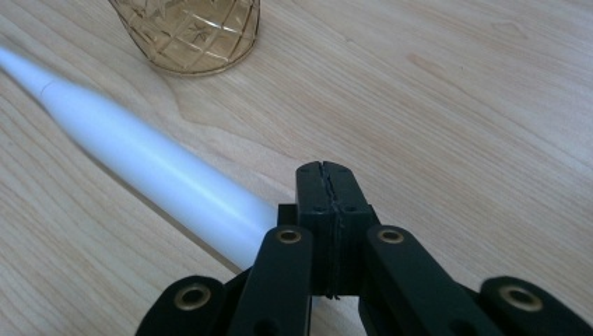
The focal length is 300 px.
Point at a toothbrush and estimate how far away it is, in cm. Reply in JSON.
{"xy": [227, 216], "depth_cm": 9.9}
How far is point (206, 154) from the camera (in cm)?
14.3
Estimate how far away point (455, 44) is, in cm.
17.7
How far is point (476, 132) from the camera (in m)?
0.15
